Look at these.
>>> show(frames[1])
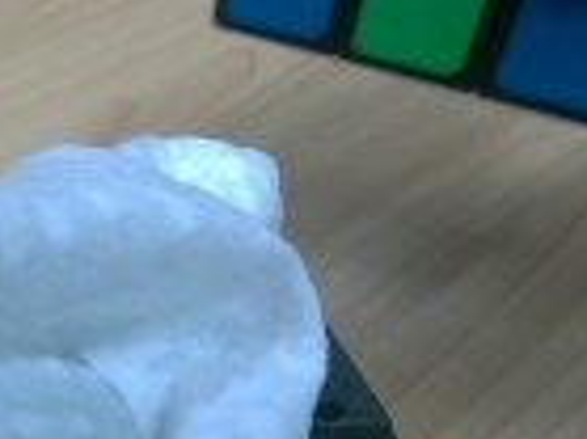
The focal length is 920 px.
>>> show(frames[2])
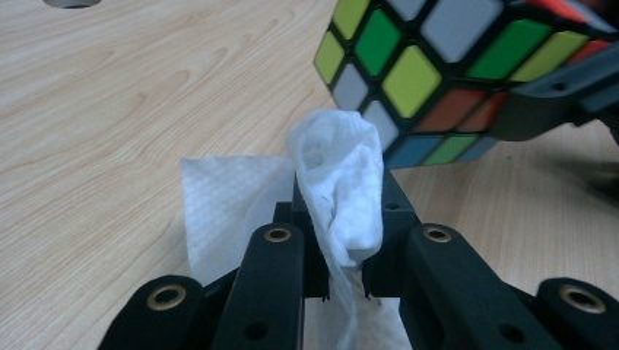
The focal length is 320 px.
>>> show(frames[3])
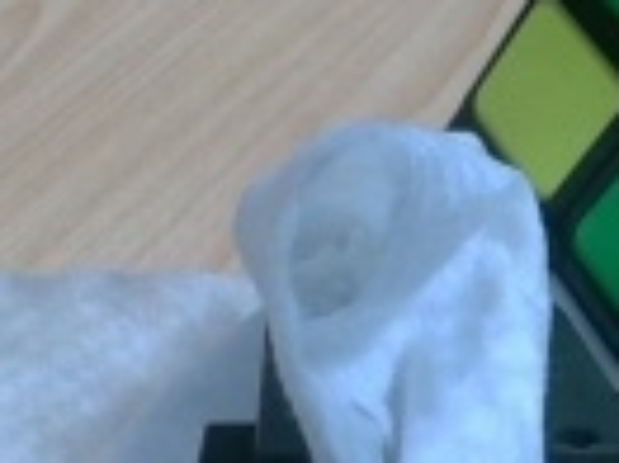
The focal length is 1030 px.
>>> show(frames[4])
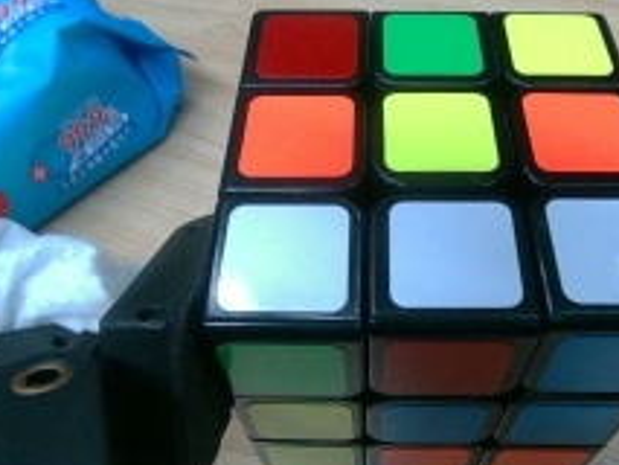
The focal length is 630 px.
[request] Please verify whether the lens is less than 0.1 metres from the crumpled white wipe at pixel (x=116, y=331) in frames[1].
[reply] Yes.
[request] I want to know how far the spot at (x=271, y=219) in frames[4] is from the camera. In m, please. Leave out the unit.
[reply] 0.078
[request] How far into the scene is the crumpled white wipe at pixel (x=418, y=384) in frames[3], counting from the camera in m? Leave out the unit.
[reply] 0.078
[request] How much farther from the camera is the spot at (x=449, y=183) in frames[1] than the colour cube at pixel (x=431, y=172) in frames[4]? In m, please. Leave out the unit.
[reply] 0.148
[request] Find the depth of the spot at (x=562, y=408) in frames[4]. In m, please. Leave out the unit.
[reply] 0.084
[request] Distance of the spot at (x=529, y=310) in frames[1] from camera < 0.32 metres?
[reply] Yes.
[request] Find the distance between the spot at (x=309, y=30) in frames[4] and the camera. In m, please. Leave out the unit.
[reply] 0.095
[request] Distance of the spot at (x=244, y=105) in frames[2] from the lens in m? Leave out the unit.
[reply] 0.240
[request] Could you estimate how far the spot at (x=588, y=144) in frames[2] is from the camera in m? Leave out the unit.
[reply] 0.273
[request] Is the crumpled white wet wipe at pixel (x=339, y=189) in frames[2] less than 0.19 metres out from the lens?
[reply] Yes.
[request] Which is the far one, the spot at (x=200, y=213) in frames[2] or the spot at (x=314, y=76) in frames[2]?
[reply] spot at (x=314, y=76) in frames[2]
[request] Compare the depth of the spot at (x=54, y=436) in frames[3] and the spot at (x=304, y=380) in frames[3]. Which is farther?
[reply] spot at (x=54, y=436) in frames[3]
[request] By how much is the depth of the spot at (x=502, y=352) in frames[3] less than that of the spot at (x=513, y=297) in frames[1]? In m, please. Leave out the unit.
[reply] 0.121
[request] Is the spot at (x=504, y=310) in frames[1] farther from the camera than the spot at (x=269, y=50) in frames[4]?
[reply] Yes.
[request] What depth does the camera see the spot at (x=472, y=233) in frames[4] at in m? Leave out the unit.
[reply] 0.074
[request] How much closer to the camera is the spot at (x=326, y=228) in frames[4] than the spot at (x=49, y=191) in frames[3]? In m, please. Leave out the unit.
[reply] 0.170
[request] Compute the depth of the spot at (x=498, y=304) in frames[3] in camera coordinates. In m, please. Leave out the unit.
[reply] 0.081
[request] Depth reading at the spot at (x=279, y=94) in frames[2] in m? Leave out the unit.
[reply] 0.256
